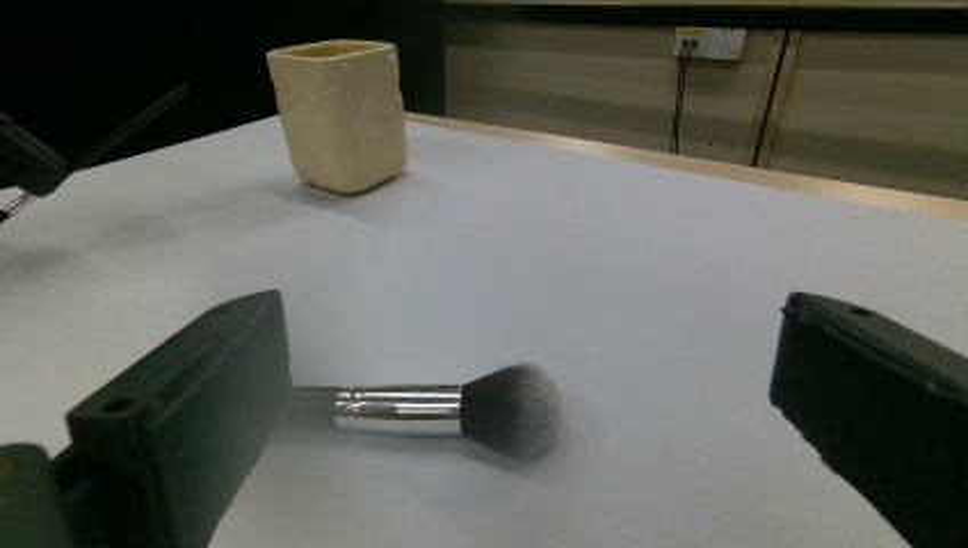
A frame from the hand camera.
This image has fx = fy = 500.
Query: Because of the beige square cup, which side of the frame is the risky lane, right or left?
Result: left
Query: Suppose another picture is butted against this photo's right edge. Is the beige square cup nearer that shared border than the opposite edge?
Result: no
